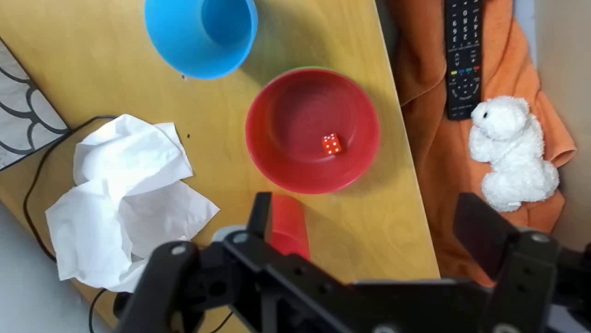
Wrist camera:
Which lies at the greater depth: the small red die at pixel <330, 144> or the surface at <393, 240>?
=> surface at <393, 240>
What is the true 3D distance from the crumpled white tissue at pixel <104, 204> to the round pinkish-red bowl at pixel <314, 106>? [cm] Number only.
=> 23.0
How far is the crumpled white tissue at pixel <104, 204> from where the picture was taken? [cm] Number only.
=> 33.6
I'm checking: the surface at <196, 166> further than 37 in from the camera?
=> No
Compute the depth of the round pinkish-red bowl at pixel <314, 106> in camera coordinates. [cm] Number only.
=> 33.8
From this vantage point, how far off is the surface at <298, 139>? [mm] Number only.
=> 355
